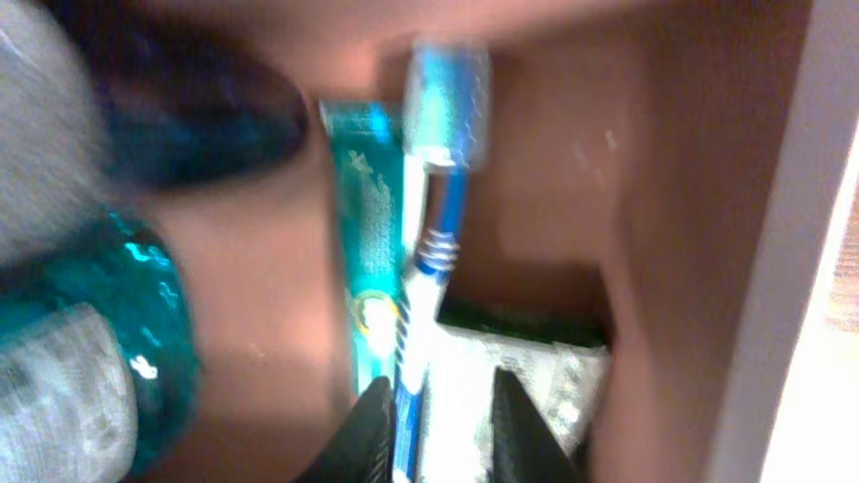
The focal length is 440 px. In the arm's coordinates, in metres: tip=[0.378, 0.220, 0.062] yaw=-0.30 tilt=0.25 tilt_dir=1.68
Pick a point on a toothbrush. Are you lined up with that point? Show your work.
Toothbrush: pixel (448, 85)
Going straight down, the gripper lands at: (440, 319)
Gap right in the image ≈ 0.002 m
Gap up in the image ≈ 0.073 m
Image right, in the arm's axes = (cos(yaw), sin(yaw)) = (cos(-0.30), sin(-0.30)) = (0.955, -0.296)
Image up, in the arm's axes = (-sin(yaw), cos(yaw)) = (0.296, 0.955)
Move = gap right × image right + gap up × image up = 0.002 × (0.955, -0.296) + 0.073 × (0.296, 0.955) = (0.024, 0.069) m
Goal = tip + move = (0.378, 0.220) + (0.024, 0.069) = (0.402, 0.289) m
Length of the move = √(0.024² + 0.069²) = 0.073 m
Lined up (within 0.02 m)? 0.073 ≥ 0.02, so no
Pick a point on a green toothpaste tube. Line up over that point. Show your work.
Green toothpaste tube: pixel (363, 122)
Going straight down, the gripper lands at: (440, 319)
Gap right in the image ≈ -0.028 m
Gap up in the image ≈ 0.063 m
Image right, in the arm's axes = (cos(yaw), sin(yaw)) = (cos(-0.30), sin(-0.30)) = (0.955, -0.296)
Image up, in the arm's axes = (-sin(yaw), cos(yaw)) = (0.296, 0.955)
Move = gap right × image right + gap up × image up = -0.028 × (0.955, -0.296) + 0.063 × (0.296, 0.955) = (-0.008, 0.068) m
Goal = tip + move = (0.378, 0.220) + (-0.008, 0.068) = (0.370, 0.288) m
Length of the move = √((-0.008)² + 0.068²) = 0.068 m
Lined up before the move (within 0.02 m)? 0.068 ≥ 0.02, so no
